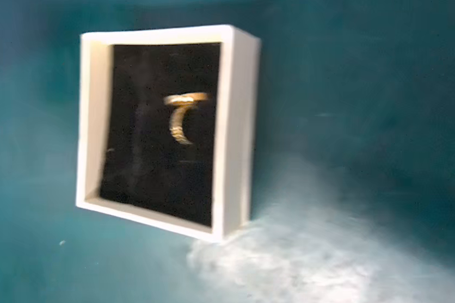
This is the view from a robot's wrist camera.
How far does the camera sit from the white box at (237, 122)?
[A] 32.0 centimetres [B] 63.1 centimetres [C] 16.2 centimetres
C
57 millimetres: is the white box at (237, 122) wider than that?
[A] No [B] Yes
B
